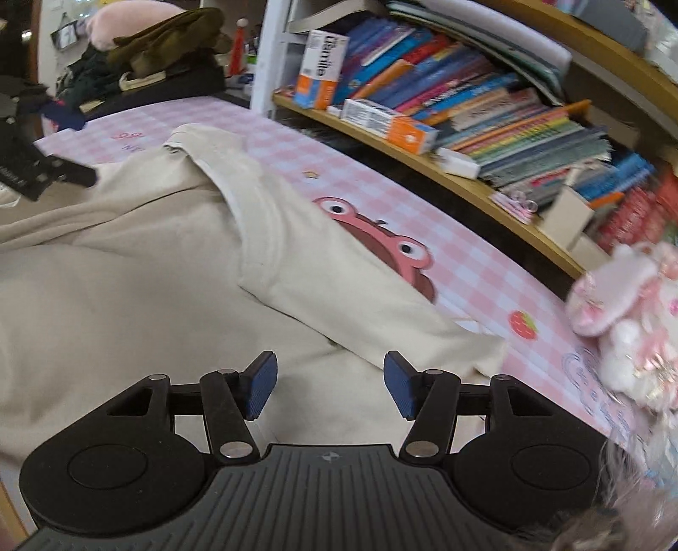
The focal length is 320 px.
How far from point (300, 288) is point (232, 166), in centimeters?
They're about 12.3 centimeters apart.
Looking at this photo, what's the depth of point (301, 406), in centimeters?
I'd estimate 17.5 centimeters.
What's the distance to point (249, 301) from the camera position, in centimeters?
That's 22.1 centimeters.
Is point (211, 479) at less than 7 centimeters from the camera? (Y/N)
Y
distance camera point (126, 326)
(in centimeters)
Looks like 18.0 centimeters.
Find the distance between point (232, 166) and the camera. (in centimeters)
25.1 centimeters from the camera.
